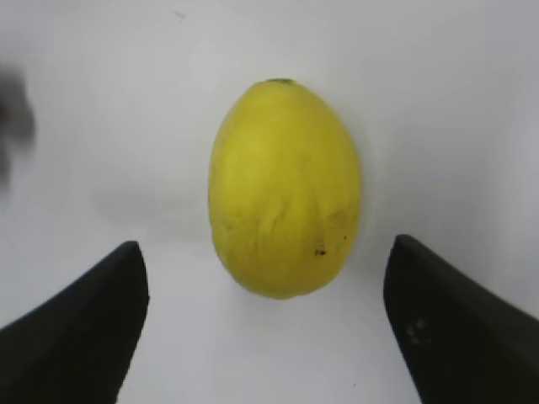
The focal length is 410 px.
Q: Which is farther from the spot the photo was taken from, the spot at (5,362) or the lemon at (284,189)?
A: lemon at (284,189)
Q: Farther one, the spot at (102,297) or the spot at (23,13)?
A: spot at (23,13)
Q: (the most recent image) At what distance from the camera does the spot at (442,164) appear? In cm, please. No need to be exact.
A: 18
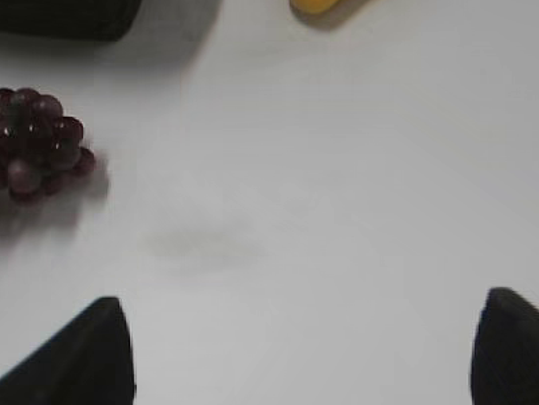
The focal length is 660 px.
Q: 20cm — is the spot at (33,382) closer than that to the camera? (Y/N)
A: Y
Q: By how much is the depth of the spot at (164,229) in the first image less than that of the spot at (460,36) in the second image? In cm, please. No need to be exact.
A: 25
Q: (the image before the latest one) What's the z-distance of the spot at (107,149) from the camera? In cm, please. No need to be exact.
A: 19
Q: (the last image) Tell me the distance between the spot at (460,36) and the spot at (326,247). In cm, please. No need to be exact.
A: 18
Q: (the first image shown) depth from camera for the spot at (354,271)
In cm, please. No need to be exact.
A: 19
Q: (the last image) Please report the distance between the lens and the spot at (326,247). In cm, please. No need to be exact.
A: 38
